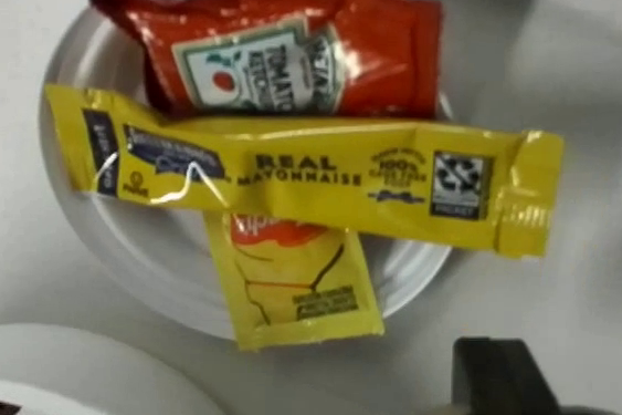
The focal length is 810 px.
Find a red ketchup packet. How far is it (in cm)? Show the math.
Position in the image: (263, 48)
Endpoints: (142, 46), (439, 50)
Size in pixels = √((439 - 142)² + (50 - 46)²) = 297 px
Real size ≈ 5.5 cm
Distance = focal length · real size / size in pixels = 810 · 5.5 / 297 = 15.0 cm
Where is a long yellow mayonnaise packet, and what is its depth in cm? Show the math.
Position in the image: (415, 180)
Endpoints: (60, 149), (554, 196)
Size in pixels = √((554 - 60)² + (196 - 149)²) = 496 px
Real size ≈ 10.4 cm
Distance = focal length · real size / size in pixels = 810 · 10.4 / 496 = 17.0 cm
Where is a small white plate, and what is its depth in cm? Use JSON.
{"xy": [146, 241], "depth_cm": 20.3}
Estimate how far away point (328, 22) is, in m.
0.148
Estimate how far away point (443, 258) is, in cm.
18.5
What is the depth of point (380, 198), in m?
0.163
